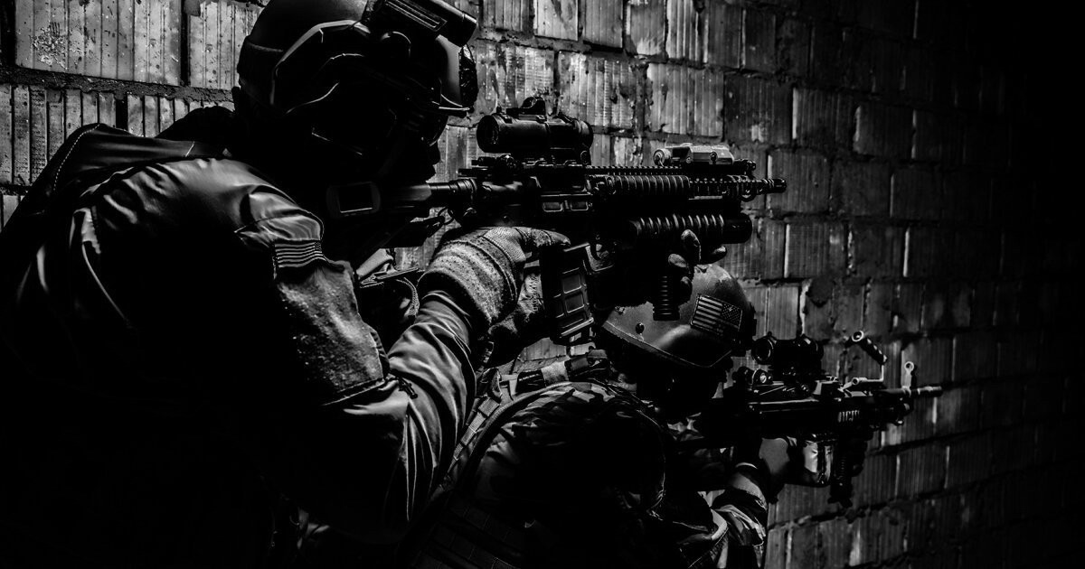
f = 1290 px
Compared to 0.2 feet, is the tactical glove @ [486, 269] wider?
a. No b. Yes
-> b.
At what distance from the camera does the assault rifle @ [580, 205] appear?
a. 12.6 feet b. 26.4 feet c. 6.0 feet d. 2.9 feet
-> c.
